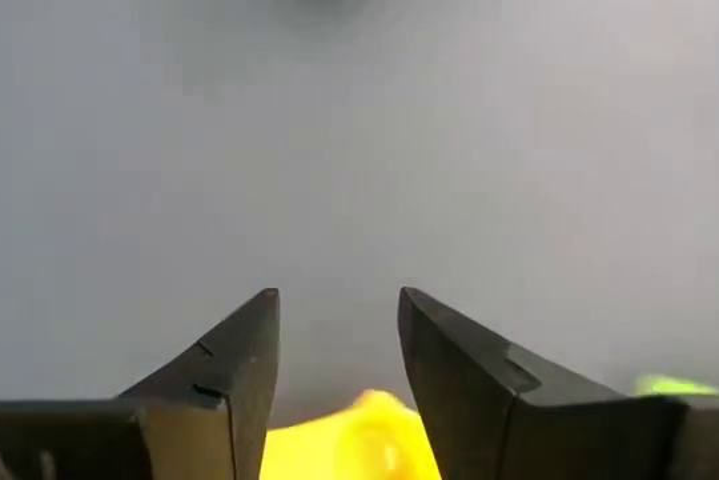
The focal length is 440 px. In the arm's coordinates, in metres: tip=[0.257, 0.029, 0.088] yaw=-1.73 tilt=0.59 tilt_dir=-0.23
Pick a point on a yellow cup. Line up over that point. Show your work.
Yellow cup: pixel (349, 434)
Spot straight below the gripper: (321, 330)
Gap right in the image ≈ 0.009 m
Gap up in the image ≈ -0.039 m
Image right, in the arm's axes = (cos(yaw), sin(yaw)) = (cos(-1.73), sin(-1.73)) = (-0.159, -0.987)
Image up, in the arm's axes = (-sin(yaw), cos(yaw)) = (0.987, -0.159)
Move = gap right × image right + gap up × image up = 0.009 × (-0.159, -0.987) + (-0.039) × (0.987, -0.159) = (-0.040, -0.003) m
New position = tip + move = (0.257, 0.029) + (-0.040, -0.003) = (0.217, 0.026) m
Length of the move = √((-0.040)² + (-0.003)²) = 0.040 m
Lined up before moving (within 0.02 m)? 0.040 ≥ 0.02, so no
